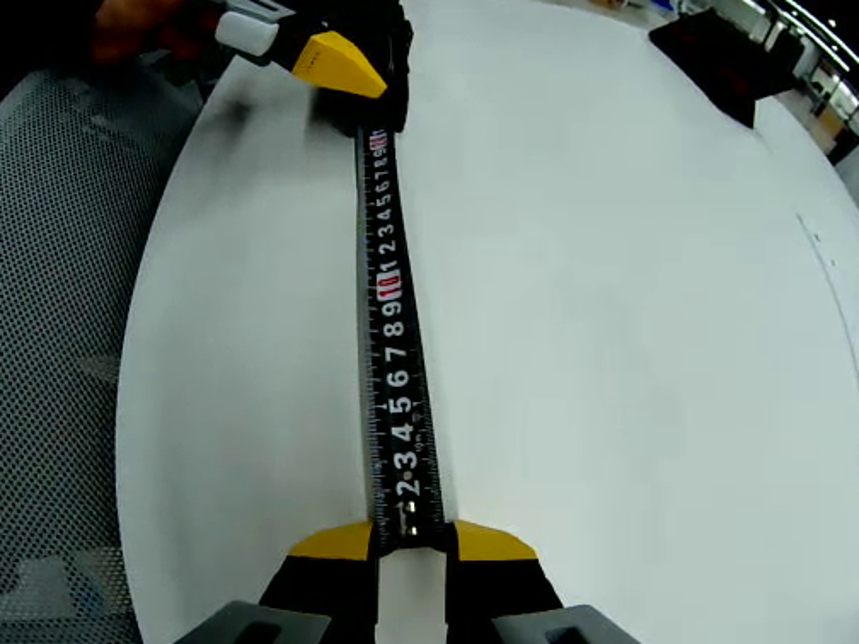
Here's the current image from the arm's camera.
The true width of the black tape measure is 2 cm.
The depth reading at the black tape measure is 11 cm.
